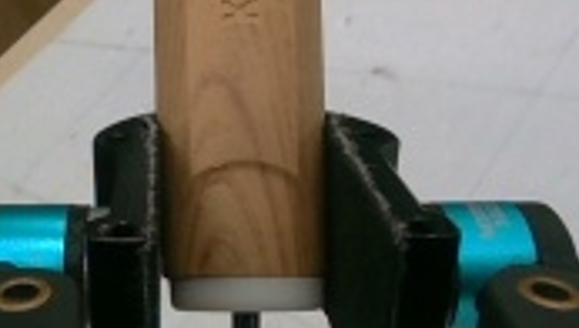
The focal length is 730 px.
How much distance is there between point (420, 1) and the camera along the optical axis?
0.381 m

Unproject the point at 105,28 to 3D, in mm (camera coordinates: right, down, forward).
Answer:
(-141, -105, 543)

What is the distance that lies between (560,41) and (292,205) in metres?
0.250

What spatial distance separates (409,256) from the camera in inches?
2.98

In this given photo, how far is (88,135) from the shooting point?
43.4cm

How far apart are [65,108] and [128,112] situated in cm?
6.6

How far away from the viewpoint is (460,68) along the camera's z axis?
332 mm

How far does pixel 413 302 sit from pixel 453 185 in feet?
0.696

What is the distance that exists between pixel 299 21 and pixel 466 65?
0.829ft

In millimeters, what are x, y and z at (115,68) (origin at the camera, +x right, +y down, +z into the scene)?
(-119, -65, 484)

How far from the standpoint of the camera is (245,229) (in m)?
0.099

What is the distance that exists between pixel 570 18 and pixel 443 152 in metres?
0.083

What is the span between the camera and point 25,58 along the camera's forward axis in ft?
1.962

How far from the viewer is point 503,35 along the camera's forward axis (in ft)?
1.099

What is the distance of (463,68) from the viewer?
13.02 inches

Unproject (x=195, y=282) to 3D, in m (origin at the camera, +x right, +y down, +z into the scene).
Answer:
(-0.013, 0.016, 0.098)

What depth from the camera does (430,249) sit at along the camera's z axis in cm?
7.6
